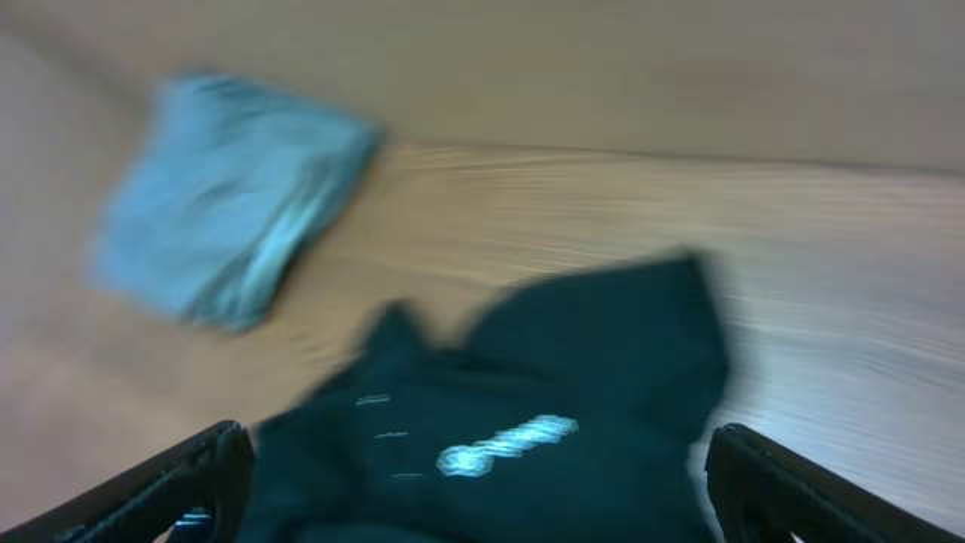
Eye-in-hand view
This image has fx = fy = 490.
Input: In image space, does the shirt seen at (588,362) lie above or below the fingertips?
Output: Above.
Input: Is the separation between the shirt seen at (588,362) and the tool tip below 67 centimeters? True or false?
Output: True.
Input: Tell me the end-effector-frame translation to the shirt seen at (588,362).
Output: Right 8.9 centimeters, down 16.5 centimeters, forward 26.2 centimeters.
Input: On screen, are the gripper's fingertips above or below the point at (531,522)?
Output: Above.
